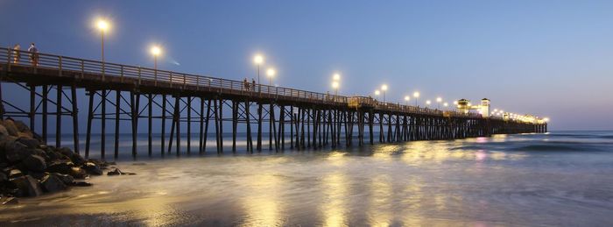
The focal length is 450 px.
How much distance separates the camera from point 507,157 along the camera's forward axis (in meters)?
33.5

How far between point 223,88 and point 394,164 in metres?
12.3

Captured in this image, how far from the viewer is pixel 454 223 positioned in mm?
10078

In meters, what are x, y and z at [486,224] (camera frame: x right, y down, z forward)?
(4.01, 2.48, 10.02)

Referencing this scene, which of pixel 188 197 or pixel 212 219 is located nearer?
pixel 212 219

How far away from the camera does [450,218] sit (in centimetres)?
1065

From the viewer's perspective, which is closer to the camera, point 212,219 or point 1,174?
point 212,219

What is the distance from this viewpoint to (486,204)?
41.4ft

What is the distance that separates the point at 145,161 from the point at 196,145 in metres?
49.2

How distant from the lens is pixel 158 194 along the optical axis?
13977mm

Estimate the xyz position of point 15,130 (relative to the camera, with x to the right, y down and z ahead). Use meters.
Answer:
(-10.40, 0.59, 16.08)

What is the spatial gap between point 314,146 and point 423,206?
2879 cm

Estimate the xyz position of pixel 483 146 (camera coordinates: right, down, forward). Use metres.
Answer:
(19.75, 3.71, 50.12)

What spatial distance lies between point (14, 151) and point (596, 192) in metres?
18.8

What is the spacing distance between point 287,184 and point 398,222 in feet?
23.1

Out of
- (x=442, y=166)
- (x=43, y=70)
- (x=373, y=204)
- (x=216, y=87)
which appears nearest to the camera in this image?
(x=373, y=204)

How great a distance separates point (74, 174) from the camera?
15.8m

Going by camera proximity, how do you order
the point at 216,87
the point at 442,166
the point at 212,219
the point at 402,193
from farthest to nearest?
the point at 216,87, the point at 442,166, the point at 402,193, the point at 212,219

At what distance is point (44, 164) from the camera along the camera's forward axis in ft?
46.5

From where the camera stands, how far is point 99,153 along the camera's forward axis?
130 feet

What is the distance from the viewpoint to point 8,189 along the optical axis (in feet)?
40.4

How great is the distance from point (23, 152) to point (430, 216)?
12154 millimetres
